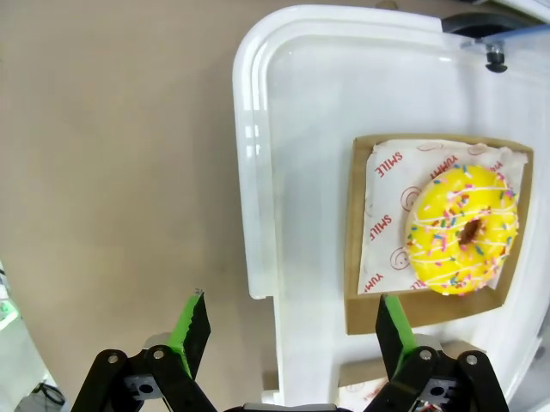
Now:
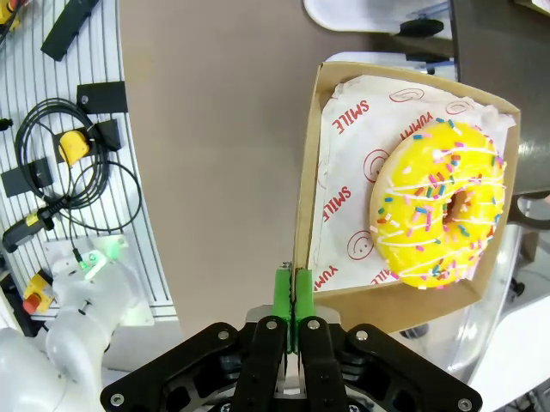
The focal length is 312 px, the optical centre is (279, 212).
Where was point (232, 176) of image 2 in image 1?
[97, 251]
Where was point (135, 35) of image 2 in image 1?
out of view
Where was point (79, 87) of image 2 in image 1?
out of view
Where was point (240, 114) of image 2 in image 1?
[100, 141]
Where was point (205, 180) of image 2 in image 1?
[62, 253]
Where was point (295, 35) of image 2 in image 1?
out of view
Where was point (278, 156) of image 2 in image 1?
[169, 224]
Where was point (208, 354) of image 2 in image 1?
on the gripper
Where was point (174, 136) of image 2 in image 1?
[18, 178]
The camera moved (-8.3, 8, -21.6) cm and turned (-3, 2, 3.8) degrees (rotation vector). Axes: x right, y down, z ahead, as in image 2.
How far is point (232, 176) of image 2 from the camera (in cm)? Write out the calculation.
Match in image 1: (97, 251)
Lens distortion: too large to triangulate
Estimated depth ≈ 42.8 cm
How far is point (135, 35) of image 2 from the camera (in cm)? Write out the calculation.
Match in image 1: out of view, so can't triangulate
Estimated depth ≈ 34.8 cm
